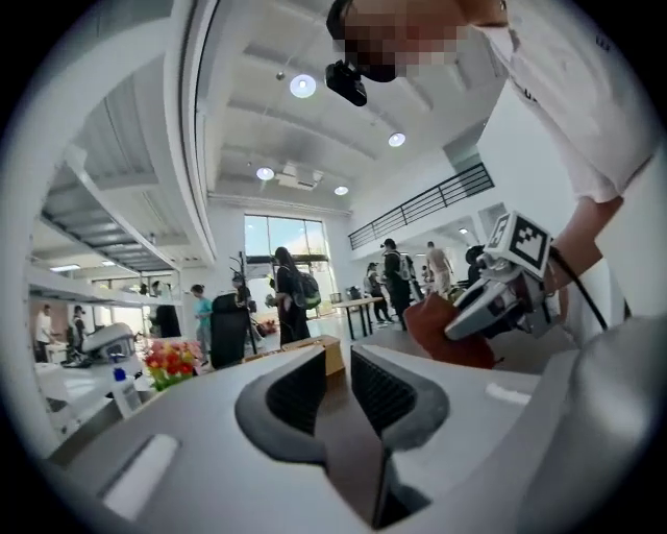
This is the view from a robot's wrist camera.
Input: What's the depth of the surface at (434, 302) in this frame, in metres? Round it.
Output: 0.21 m.
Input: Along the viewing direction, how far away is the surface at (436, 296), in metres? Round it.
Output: 0.21 m.
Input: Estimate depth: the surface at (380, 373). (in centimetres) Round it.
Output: 6 cm.
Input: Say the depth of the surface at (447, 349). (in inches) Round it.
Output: 7 in.
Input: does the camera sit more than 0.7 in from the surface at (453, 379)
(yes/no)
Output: Yes.
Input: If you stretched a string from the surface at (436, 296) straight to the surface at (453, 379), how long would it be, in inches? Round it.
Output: 8 in.
